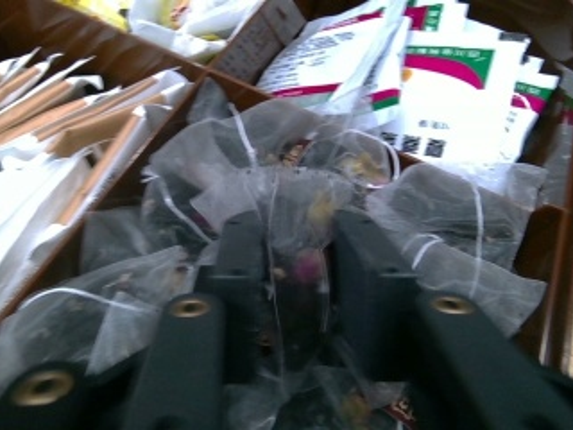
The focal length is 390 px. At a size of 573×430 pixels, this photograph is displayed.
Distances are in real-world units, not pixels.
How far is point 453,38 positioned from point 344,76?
0.057 meters

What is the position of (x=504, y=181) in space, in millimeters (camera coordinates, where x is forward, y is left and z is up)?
(127, -69, 11)

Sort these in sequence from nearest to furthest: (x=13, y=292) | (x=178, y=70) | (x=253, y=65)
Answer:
(x=13, y=292), (x=178, y=70), (x=253, y=65)

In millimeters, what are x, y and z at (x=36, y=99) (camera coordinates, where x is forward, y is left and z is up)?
(140, 94, 43)

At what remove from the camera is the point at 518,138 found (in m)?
0.161

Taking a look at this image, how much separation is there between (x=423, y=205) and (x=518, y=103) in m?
0.082

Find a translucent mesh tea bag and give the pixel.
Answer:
(296,219)

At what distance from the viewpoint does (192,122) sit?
5.37 inches

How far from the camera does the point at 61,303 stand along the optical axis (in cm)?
9.4

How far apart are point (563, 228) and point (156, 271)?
11.7cm

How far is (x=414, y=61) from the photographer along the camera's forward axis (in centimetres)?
16.7

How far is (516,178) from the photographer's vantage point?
0.128 m

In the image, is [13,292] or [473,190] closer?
[13,292]

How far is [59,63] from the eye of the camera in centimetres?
15.9

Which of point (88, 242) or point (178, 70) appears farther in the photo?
point (178, 70)

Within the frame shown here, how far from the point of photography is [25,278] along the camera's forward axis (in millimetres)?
102

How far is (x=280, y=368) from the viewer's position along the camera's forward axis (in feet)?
0.282

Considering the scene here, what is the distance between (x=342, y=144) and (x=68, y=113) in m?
0.090
